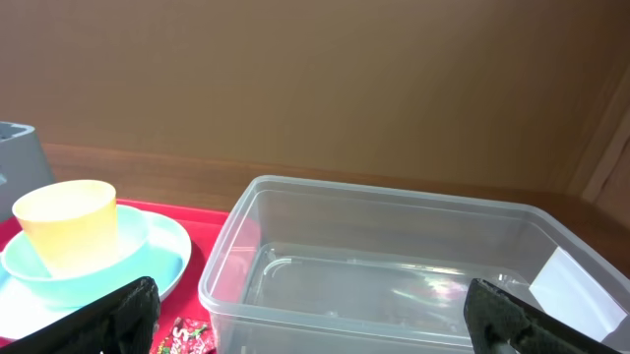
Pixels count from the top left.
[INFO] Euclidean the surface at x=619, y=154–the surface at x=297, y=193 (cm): 56.9
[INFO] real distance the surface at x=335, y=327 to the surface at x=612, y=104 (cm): 64.9
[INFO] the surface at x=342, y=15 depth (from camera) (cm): 50.8
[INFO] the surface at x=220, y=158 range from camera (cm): 62.5
